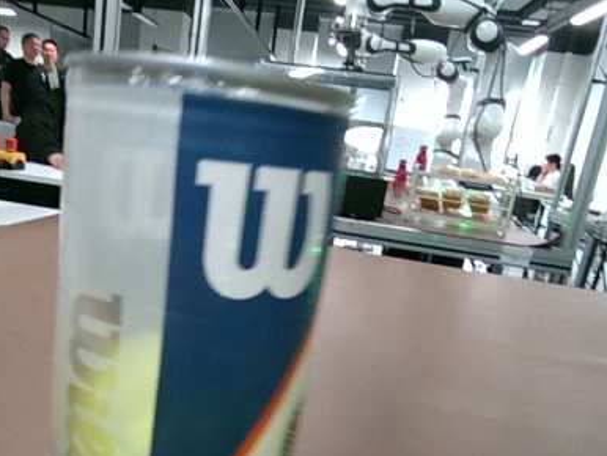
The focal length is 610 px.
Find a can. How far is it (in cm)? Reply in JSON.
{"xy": [180, 393], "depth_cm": 14.5}
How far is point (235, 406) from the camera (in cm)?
14.9
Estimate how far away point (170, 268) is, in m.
0.137
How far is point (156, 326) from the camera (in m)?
0.141
